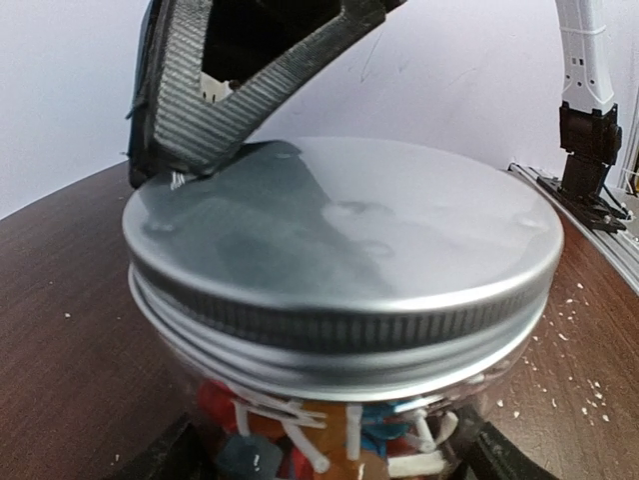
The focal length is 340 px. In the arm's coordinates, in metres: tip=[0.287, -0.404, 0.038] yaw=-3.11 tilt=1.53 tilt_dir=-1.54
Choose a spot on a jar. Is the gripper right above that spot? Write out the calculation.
Jar: at (314, 367)
Going straight down, the gripper lands at: (328, 467)
Gap right in the image ≈ -0.004 m
Gap up in the image ≈ -0.026 m (measured parallel to the ground, though from here the point appears above the landing spot)
Image right, in the arm's axes = (cos(yaw), sin(yaw)) = (cos(-3.11), sin(-3.11)) = (-1.000, -0.032)
Image up, in the arm's axes = (-sin(yaw), cos(yaw)) = (0.032, -1.000)
Move = gap right × image right + gap up × image up = -0.004 × (-1.000, -0.032) + (-0.026) × (0.032, -1.000) = (0.003, 0.026) m
New position = tip + move = (0.287, -0.404) + (0.003, 0.026) = (0.290, -0.378) m
Distance to move = √(0.003² + 0.026²) = 0.026 m
Lined up (within 0.02 m)? 0.026 ≥ 0.02, so no
